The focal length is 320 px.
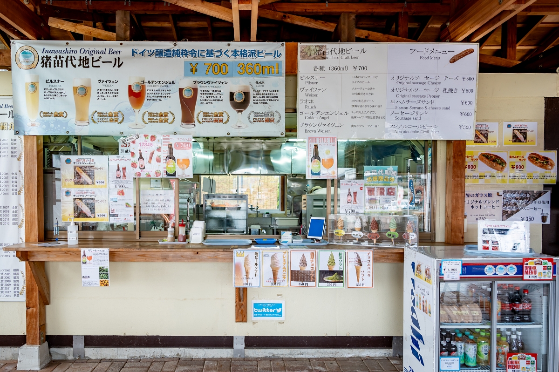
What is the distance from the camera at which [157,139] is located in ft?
11.2

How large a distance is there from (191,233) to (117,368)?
5.06 ft

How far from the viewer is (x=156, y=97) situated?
3.32 m

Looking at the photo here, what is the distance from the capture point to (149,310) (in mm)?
3488

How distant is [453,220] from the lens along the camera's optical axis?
11.3 ft

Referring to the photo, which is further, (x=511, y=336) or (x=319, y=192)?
(x=319, y=192)

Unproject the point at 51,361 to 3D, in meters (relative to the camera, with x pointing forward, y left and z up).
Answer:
(3.44, 2.44, -1.89)

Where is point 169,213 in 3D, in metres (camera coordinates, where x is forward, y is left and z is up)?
(3.55, 1.22, -0.30)

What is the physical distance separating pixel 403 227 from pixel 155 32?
3868 millimetres

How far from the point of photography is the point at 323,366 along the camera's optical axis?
3332 mm

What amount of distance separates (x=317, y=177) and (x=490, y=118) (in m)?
2.04

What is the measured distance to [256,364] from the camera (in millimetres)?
3346

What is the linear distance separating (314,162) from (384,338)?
209cm

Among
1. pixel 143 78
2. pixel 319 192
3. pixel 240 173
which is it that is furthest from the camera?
pixel 240 173

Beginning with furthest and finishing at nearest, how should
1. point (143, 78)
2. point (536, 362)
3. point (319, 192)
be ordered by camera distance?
1. point (319, 192)
2. point (143, 78)
3. point (536, 362)

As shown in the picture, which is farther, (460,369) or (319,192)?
(319,192)

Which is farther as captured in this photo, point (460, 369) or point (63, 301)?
point (63, 301)

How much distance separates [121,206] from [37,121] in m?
1.18

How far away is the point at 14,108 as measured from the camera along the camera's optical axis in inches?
129

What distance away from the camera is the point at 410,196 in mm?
3602

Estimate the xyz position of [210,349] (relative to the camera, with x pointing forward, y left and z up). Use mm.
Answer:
(3488, 753, -1786)

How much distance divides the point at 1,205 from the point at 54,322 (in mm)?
1400

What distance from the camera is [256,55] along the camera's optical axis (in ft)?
11.0
